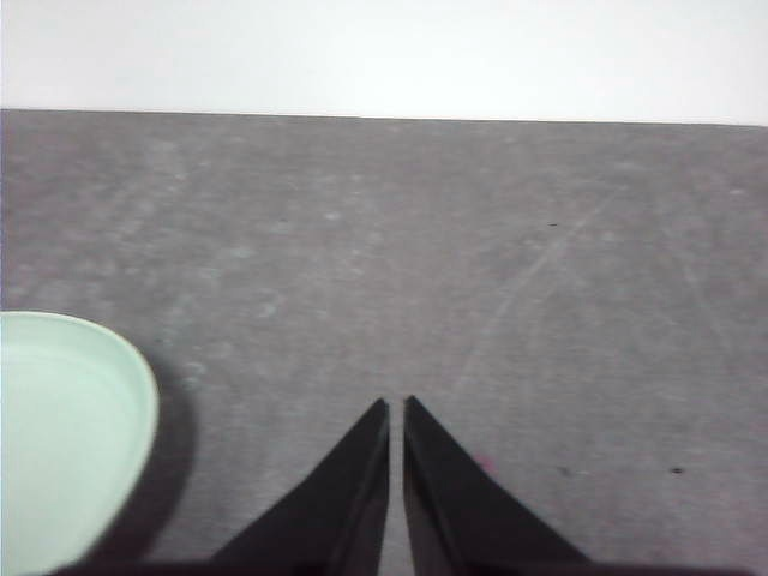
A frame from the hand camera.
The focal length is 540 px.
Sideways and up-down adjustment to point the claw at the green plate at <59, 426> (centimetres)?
16.5 centimeters to the left / 8.9 centimeters down.
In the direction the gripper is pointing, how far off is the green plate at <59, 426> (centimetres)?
12.0 centimeters.
